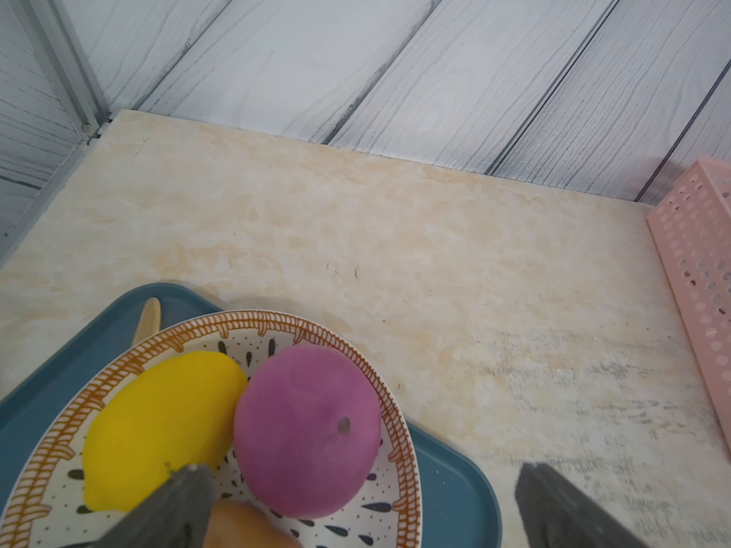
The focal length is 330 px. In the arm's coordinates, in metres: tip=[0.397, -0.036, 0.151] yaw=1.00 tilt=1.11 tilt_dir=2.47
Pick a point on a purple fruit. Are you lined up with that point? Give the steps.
Purple fruit: at (307, 433)
Spot straight below the gripper: (321, 492)
Error right in the picture ≈ -0.009 m
Error up in the picture ≈ 0.022 m
Picture right, in the arm's axes = (cos(yaw), sin(yaw)) = (cos(1.00), sin(1.00)) = (0.540, 0.841)
Picture up, in the arm's axes = (-sin(yaw), cos(yaw)) = (-0.841, 0.540)
Move = error right × picture right + error up × picture up = -0.009 × (0.540, 0.841) + 0.022 × (-0.841, 0.540) = (-0.023, 0.004) m
Goal = tip + move = (0.397, -0.036) + (-0.023, 0.004) = (0.374, -0.032) m
Length of the move = √((-0.023)² + 0.004²) = 0.023 m
Lined up (within 0.02 m)? 0.023 ≥ 0.02, so no
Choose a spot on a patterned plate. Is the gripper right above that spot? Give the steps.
Patterned plate: at (229, 327)
Spot straight below the gripper: (321, 492)
Error right in the picture ≈ -0.063 m
Error up in the picture ≈ 0.093 m
Picture right, in the arm's axes = (cos(yaw), sin(yaw)) = (cos(1.00), sin(1.00)) = (0.540, 0.841)
Picture up, in the arm's axes = (-sin(yaw), cos(yaw)) = (-0.841, 0.540)
Move = error right × picture right + error up × picture up = -0.063 × (0.540, 0.841) + 0.093 × (-0.841, 0.540) = (-0.112, -0.003) m
Goal = tip + move = (0.397, -0.036) + (-0.112, -0.003) = (0.285, -0.039) m
Length of the move = √((-0.112)² + (-0.003)²) = 0.112 m
Lined up (within 0.02 m)? 0.112 ≥ 0.02, so no
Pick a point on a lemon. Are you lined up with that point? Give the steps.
Lemon: at (163, 422)
Spot straight below the gripper: (321, 492)
Error right in the picture ≈ -0.080 m
Error up in the picture ≈ 0.029 m
Picture right, in the arm's axes = (cos(yaw), sin(yaw)) = (cos(1.00), sin(1.00)) = (0.540, 0.841)
Picture up, in the arm's axes = (-sin(yaw), cos(yaw)) = (-0.841, 0.540)
Move = error right × picture right + error up × picture up = -0.080 × (0.540, 0.841) + 0.029 × (-0.841, 0.540) = (-0.068, -0.052) m
Goal = tip + move = (0.397, -0.036) + (-0.068, -0.052) = (0.329, -0.088) m
Length of the move = √((-0.068)² + (-0.052)²) = 0.086 m
Lined up (within 0.02 m)? 0.086 ≥ 0.02, so no
